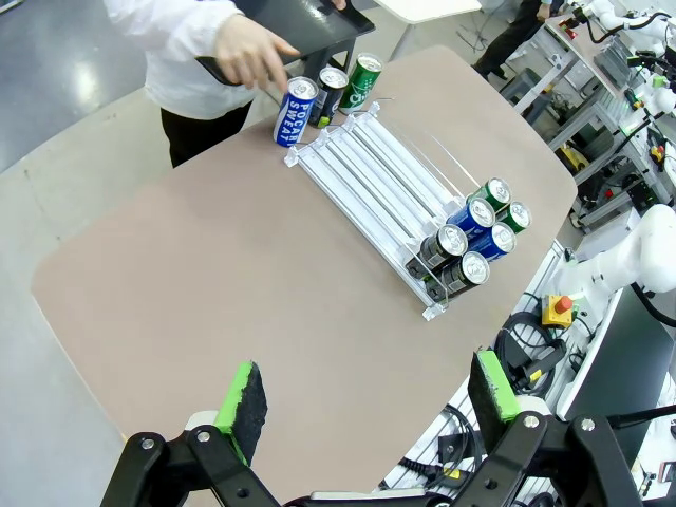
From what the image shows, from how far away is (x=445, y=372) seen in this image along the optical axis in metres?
0.618

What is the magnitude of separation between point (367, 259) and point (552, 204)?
0.572 m

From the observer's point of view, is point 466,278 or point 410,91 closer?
point 466,278

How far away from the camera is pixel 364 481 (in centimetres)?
51.3

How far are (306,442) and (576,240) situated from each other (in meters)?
2.461

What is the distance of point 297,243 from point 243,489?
1.783 feet

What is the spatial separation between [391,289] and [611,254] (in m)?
0.632

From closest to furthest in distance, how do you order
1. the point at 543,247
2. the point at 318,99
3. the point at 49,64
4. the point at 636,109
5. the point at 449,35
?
1. the point at 318,99
2. the point at 543,247
3. the point at 49,64
4. the point at 636,109
5. the point at 449,35

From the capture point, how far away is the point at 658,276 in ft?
2.044

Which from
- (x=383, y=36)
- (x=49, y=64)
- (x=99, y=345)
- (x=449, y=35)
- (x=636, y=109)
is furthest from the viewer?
(x=449, y=35)

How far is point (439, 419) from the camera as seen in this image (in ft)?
2.391

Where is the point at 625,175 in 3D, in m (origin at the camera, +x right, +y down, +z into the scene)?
(1.973, -0.566, 2.052)

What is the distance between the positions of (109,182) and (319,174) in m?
1.229

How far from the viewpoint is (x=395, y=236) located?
671mm

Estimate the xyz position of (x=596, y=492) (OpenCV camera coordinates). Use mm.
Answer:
(65, 59, 67)

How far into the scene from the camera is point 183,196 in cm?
58.1

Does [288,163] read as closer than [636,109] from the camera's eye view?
Yes

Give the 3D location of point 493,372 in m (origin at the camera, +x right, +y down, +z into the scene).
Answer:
(0.053, 0.038, 0.118)

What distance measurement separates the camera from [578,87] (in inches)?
106.64

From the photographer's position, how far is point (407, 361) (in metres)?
0.603

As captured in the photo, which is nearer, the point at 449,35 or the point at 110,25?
the point at 110,25

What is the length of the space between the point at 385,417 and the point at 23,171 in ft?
5.869

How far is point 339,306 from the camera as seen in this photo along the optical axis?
1.968 feet
